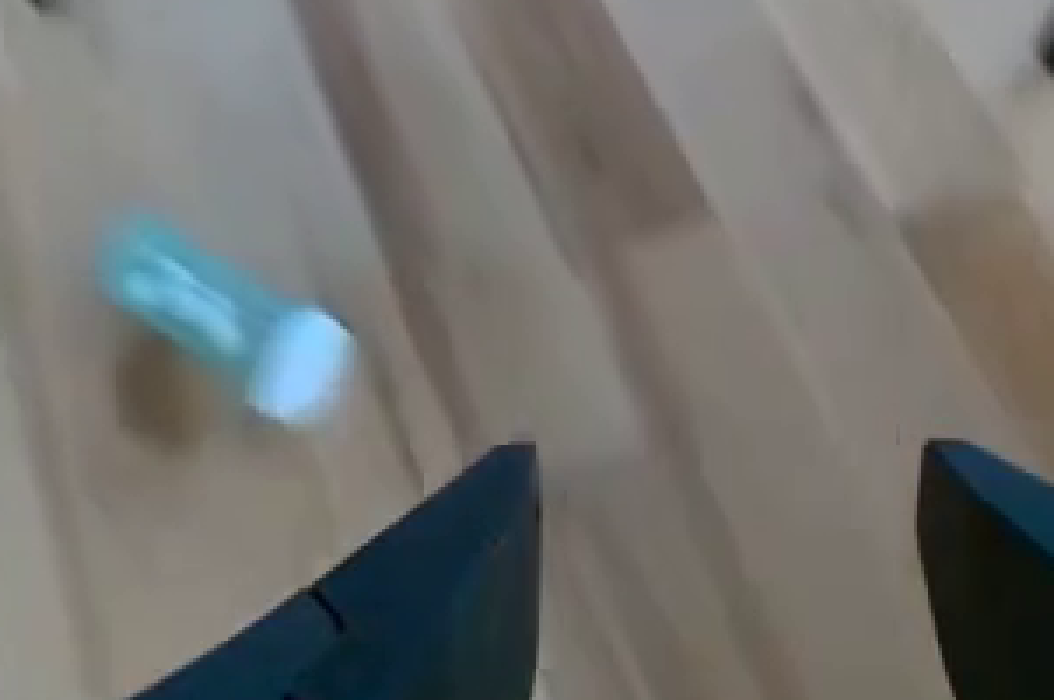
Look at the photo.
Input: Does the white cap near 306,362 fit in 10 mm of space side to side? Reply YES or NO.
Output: NO
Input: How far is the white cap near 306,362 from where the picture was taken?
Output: 275 mm
